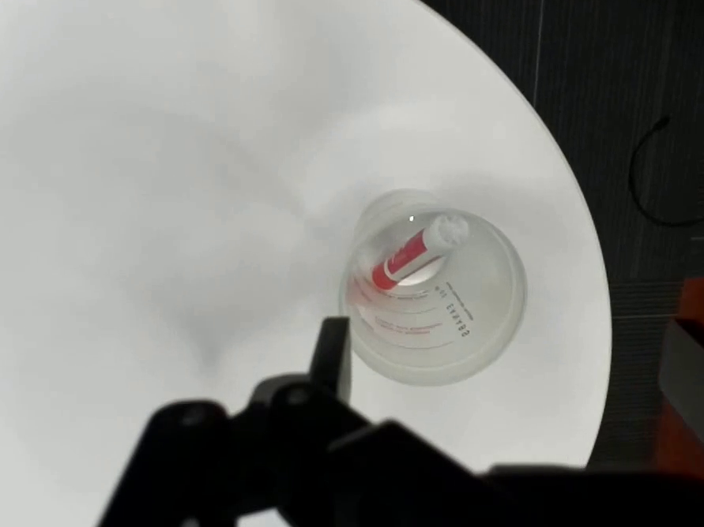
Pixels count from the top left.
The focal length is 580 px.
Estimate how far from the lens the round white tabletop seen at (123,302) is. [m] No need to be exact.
0.39 m.
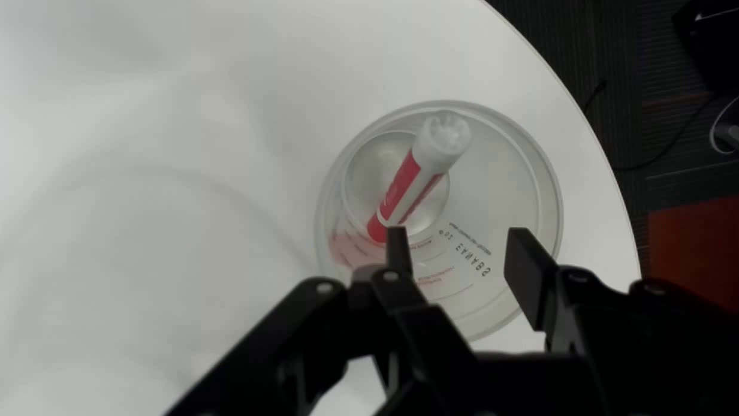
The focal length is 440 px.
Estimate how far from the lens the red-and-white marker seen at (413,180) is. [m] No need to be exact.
0.18 m.
